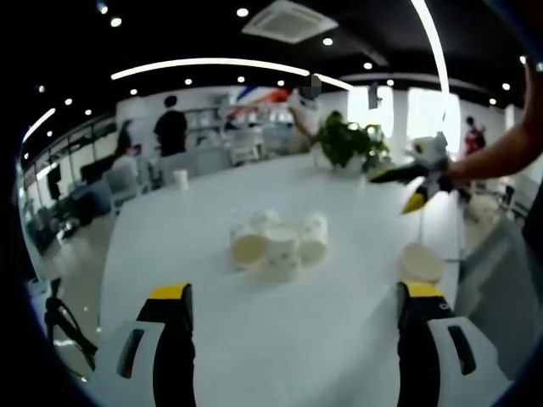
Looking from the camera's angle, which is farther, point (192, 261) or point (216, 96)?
point (216, 96)

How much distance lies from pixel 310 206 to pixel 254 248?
28.5cm

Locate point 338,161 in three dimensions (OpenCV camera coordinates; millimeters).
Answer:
(237, -223, 826)

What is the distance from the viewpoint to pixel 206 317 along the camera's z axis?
0.718 feet

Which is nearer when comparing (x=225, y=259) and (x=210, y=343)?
(x=210, y=343)

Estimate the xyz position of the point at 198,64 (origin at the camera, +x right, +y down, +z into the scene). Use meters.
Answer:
(-2.376, -3.725, 3.132)

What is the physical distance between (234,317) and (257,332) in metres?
0.044

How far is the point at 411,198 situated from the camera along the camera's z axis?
25.8 cm

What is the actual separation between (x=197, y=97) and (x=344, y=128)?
4871 millimetres

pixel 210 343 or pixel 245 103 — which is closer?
pixel 210 343

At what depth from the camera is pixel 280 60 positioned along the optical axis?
349.1 cm

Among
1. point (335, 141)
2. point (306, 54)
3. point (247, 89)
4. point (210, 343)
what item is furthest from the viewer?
point (247, 89)

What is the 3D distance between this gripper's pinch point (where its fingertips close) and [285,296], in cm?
16.8

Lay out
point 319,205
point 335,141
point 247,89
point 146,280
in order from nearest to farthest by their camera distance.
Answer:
point 146,280
point 319,205
point 335,141
point 247,89

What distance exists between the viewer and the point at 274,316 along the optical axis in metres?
0.229

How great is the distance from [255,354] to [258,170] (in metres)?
0.935

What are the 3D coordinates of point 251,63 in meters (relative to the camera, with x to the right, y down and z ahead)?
(-0.799, -3.056, 2.849)

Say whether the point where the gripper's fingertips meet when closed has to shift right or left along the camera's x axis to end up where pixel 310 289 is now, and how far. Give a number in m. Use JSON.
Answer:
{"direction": "right", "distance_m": 0.037}

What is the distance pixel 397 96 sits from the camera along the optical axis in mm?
3906

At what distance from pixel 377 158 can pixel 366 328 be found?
79.9 centimetres

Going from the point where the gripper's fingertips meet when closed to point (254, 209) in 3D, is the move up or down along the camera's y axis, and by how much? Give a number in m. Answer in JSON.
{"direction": "up", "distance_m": 0.047}

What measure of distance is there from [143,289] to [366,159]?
3.213 ft

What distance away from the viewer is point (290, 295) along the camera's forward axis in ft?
0.873

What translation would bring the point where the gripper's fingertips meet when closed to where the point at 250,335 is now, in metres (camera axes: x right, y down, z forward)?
(-0.050, 0.124, 0.075)

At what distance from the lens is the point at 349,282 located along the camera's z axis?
28.1 cm

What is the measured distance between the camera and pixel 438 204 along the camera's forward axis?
0.538 metres

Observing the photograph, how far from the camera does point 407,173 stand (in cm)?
33.4
